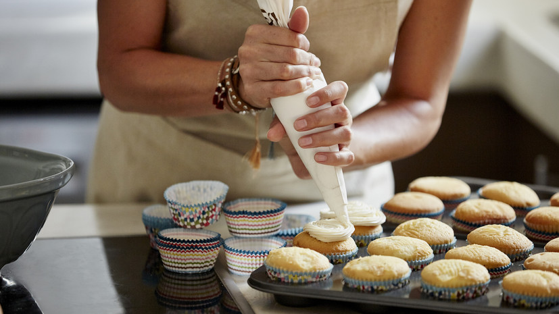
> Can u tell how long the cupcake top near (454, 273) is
6.9 cm
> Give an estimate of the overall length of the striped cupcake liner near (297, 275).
6.6 cm
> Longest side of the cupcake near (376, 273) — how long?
7.2 cm
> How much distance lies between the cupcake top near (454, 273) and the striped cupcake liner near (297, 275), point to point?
16.3 cm
